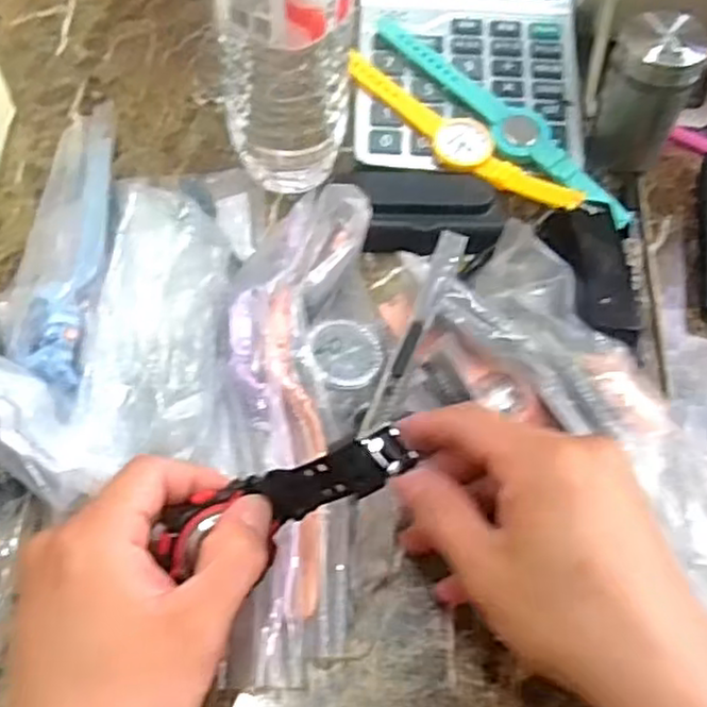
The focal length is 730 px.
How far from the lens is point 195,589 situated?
0.855 feet

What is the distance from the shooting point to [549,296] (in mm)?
371

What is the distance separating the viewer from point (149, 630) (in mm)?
250

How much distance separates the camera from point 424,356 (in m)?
0.359

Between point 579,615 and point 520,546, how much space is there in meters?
0.030

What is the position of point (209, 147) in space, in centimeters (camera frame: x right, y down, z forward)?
(-9.3, -13.3, 47.9)

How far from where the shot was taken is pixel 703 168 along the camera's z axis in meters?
0.482

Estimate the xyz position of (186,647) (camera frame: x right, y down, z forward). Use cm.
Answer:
(-6.0, 10.6, 25.4)

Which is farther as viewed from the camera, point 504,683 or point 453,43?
point 453,43

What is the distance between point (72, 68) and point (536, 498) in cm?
43.5

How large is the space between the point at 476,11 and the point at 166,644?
0.444 metres

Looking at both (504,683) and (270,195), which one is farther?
(270,195)

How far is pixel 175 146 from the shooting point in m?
0.477

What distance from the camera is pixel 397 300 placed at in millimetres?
419

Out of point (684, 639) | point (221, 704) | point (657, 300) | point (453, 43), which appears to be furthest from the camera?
point (453, 43)

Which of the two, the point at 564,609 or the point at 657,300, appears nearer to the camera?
the point at 564,609

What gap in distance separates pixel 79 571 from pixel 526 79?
1.319ft

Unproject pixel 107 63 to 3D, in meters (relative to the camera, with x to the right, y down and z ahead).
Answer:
(-0.172, -0.202, 0.515)

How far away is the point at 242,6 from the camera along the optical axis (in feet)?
1.164

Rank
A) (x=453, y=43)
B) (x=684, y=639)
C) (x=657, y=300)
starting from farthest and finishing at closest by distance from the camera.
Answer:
(x=453, y=43)
(x=657, y=300)
(x=684, y=639)

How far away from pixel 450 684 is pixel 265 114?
325 millimetres

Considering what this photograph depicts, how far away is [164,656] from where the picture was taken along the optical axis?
0.249 metres

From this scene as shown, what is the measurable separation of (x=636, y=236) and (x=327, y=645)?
0.979ft
